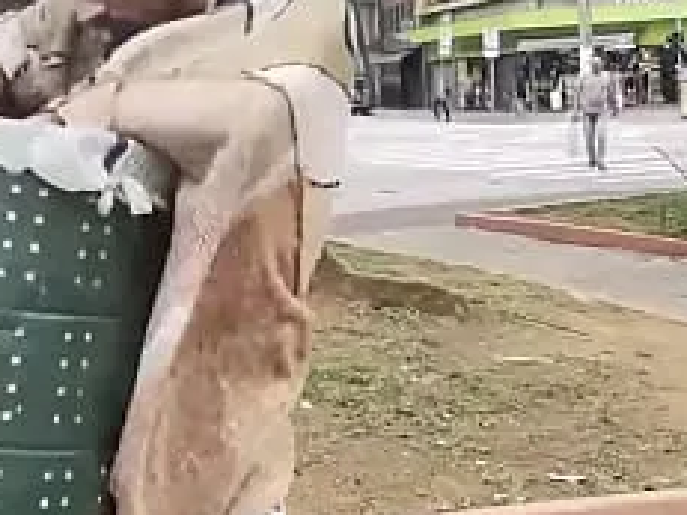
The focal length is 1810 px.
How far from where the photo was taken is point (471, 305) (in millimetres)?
7819

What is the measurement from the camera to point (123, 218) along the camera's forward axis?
179 cm

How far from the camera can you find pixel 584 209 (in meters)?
12.9

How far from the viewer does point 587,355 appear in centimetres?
708

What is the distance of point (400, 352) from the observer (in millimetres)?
6744

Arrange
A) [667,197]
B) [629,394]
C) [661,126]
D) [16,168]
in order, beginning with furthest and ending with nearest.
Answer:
[661,126] > [667,197] > [629,394] > [16,168]

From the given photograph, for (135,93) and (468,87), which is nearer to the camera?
(135,93)

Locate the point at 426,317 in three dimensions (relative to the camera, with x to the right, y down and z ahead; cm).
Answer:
(34, 24, 751)

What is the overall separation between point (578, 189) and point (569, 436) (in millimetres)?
9752

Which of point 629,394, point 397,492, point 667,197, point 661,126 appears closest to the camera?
point 397,492

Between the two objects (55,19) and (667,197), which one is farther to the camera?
(667,197)

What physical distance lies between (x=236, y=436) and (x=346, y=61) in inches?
16.3

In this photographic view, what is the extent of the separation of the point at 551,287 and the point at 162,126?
7576mm

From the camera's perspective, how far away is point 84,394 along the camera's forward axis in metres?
1.80

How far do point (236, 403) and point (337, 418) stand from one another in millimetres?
3753

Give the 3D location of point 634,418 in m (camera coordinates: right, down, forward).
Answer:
(0.93, 0.51, 5.89)

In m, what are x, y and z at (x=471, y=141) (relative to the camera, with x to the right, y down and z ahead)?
(1.16, -1.05, 16.50)

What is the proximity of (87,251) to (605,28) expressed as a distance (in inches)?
572

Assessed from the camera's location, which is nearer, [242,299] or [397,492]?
[242,299]

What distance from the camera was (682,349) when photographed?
7387mm

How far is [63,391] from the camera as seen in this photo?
1.78 m

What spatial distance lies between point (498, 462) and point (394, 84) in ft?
8.32

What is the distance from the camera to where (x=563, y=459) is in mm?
5305
